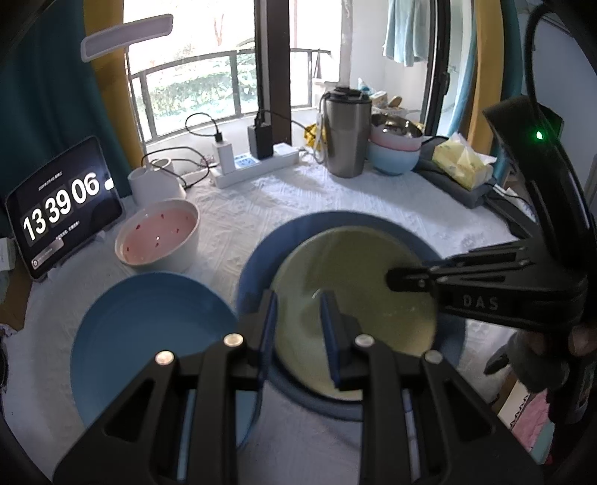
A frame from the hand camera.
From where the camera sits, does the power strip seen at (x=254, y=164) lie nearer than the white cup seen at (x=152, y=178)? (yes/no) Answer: No
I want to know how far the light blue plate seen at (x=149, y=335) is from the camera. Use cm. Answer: 18.2 cm
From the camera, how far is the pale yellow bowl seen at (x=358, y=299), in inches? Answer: 6.7 in
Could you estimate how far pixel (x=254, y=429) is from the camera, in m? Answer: 0.140 m
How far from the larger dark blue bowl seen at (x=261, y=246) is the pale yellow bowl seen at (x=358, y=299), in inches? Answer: 3.4 in
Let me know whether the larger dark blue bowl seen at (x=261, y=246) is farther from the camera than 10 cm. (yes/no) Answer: Yes
